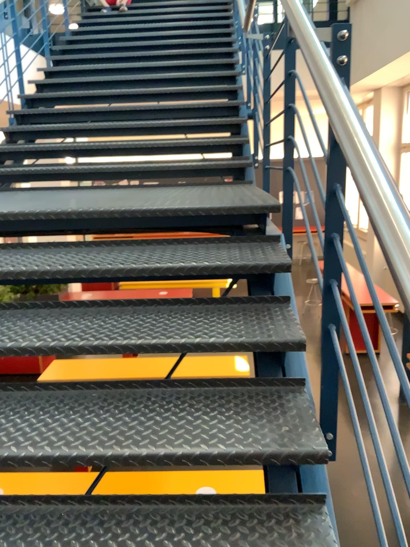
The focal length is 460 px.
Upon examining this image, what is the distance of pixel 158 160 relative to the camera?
3.49 meters

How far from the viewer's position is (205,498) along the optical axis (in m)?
1.17

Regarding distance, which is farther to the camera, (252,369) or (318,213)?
(252,369)

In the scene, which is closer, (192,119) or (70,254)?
(70,254)

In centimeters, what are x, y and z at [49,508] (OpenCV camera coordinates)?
(-40, 63, 119)

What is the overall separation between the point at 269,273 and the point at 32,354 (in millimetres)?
871

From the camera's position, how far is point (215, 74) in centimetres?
479

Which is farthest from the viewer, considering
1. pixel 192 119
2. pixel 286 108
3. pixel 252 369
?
pixel 192 119

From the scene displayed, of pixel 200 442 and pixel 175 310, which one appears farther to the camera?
pixel 175 310

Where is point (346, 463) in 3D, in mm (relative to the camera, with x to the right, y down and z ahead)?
(1205, 1666, 3896)

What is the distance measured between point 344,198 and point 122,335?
78 centimetres

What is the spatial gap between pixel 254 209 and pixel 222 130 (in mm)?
2215

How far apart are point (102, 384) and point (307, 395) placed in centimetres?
64

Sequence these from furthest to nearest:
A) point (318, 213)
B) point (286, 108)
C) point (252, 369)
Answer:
point (286, 108), point (252, 369), point (318, 213)

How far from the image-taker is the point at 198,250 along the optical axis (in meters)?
1.77

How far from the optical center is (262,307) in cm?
162

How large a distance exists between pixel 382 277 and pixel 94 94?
13.8ft

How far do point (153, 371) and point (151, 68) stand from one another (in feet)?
14.1

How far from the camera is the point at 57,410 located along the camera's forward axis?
4.35ft

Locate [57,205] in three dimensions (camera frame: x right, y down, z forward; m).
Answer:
(-0.64, -0.27, 2.01)

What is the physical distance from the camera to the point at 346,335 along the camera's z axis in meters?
1.19

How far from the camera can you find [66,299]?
1.73 meters

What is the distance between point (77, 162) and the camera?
3.57m
